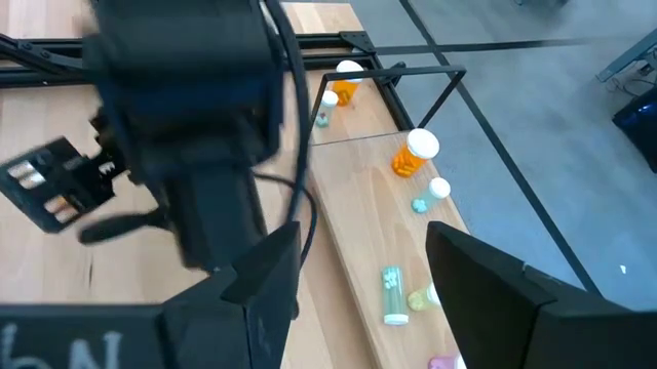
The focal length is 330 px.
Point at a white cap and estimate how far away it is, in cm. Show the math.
Location: (423, 144)
Edges: (410, 132), (434, 156)
Size in the image = √((434 - 410)² + (156 - 132)²) = 34 px
Actual size ≈ 4.6 cm
Depth = focal length · actual size / size in the image = 330 · 4.6 / 34 = 44.6 cm
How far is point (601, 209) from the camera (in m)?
1.901
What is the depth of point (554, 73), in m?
2.487
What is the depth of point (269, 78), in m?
0.154
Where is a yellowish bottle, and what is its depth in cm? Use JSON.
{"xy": [423, 300], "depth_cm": 40.5}
